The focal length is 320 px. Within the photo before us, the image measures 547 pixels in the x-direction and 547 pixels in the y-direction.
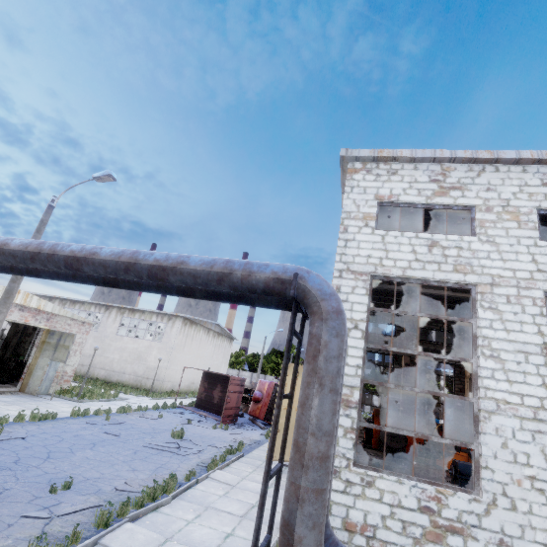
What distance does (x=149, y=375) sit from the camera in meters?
32.5

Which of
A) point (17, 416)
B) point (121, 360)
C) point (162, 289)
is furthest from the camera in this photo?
point (121, 360)

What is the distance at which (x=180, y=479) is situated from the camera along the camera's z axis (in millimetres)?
10283

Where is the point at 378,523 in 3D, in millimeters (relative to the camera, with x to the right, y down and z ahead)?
(2458, 5819, 7268)

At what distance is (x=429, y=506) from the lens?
7154 millimetres

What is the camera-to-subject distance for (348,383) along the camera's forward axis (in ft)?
27.7

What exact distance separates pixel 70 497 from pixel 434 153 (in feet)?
45.6

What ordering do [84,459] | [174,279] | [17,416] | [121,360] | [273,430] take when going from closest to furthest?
[273,430] < [174,279] < [84,459] < [17,416] < [121,360]

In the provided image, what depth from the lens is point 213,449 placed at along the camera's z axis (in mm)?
14645

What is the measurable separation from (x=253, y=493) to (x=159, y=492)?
3.08 meters

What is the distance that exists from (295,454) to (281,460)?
4.20 feet

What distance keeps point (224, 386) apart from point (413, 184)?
68.4 ft

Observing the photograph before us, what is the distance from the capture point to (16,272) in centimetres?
802

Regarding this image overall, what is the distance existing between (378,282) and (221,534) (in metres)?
7.74

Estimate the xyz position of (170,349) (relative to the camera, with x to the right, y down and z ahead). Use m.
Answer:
(-10.50, 7.75, 33.01)

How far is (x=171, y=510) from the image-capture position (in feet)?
26.4

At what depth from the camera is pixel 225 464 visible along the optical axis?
12281 millimetres

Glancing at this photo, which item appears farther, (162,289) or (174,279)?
(162,289)

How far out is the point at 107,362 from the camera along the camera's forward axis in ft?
112

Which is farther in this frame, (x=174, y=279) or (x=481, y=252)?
(x=481, y=252)

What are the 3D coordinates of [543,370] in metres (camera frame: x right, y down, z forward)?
(6.68, 2.41, 7.50)

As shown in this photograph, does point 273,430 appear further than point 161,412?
No

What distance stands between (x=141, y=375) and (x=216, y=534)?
93.4 ft
